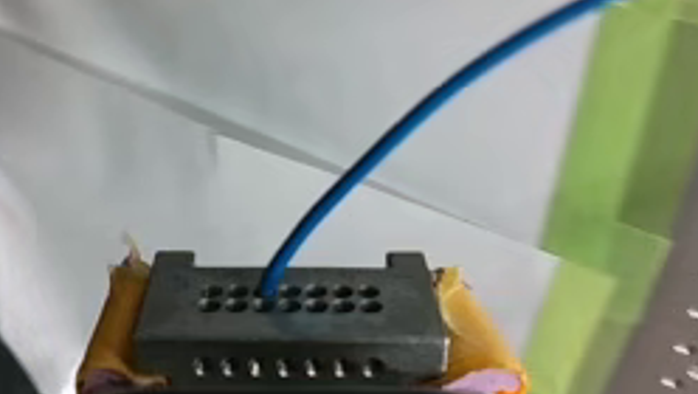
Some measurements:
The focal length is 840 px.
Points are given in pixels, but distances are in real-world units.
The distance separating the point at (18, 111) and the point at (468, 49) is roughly 0.30 meters.
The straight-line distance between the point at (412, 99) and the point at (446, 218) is 0.06 meters.
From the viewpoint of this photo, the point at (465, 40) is 0.38 meters away.
